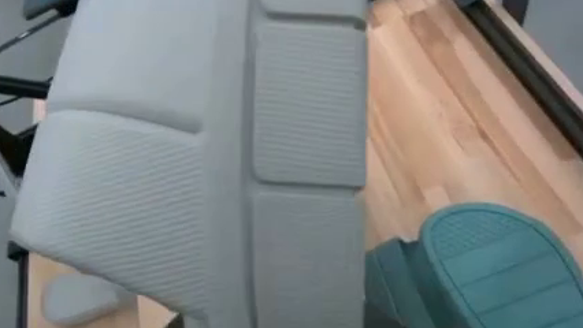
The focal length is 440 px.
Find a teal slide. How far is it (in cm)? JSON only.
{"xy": [485, 280], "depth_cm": 36.5}
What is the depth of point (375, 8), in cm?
65.9
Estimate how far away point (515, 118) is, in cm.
50.6
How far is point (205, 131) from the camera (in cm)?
7.6
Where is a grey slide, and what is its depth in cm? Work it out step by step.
Pixel: (193, 183)
Opposite edges: (15, 209), (360, 213)
Apparent span = √((360 − 15)² + (213 − 209)²) = 345 px
True span ≈ 6.5 cm
Distance = focal length × true span ÷ apparent span = 440 × 6.5 ÷ 345 = 8.3 cm
